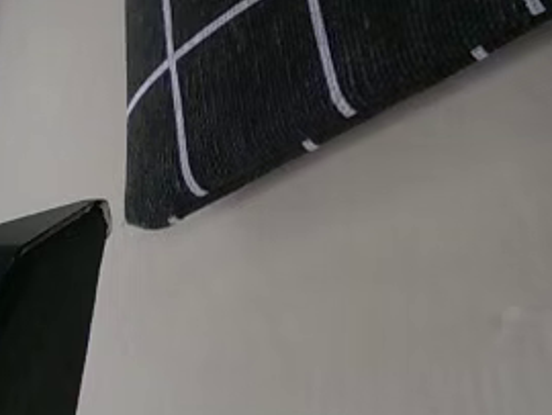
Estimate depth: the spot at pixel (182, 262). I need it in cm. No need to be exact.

16 cm.

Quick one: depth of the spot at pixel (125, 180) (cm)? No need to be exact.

18 cm.

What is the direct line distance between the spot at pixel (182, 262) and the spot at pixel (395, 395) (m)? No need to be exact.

0.06 m.

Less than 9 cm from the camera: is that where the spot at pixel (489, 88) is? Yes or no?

No.

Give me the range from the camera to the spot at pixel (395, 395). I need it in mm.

129 mm.

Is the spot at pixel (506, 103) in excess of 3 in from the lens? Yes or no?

Yes.

